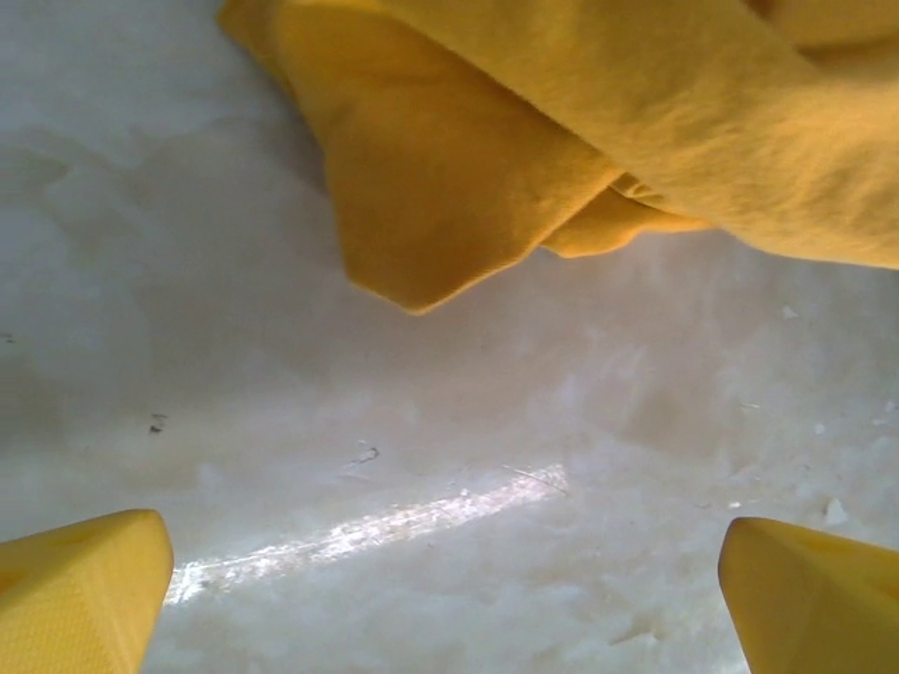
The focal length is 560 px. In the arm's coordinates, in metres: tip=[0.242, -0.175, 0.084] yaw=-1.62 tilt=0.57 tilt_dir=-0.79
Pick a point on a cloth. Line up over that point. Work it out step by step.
Cloth: pixel (436, 188)
Spot straight below the gripper: (346, 448)
Offset right in the image ≈ 0.011 m
Offset up in the image ≈ 0.067 m
Image right, in the arm's axes = (cos(yaw), sin(yaw)) = (cos(-1.62), sin(-1.62)) = (-0.049, -0.999)
Image up, in the arm's axes = (-sin(yaw), cos(yaw)) = (0.999, -0.049)
Move = offset right × image right + offset up × image up = 0.011 × (-0.049, -0.999) + 0.067 × (0.999, -0.049) = (0.066, -0.014) m
Goal = tip + move = (0.242, -0.175) + (0.066, -0.014) = (0.308, -0.189) m
Length of the move = √(0.066² + (-0.014)²) = 0.067 m
Lined up to begin with (within 0.02 m)? 0.067 ≥ 0.02, so no
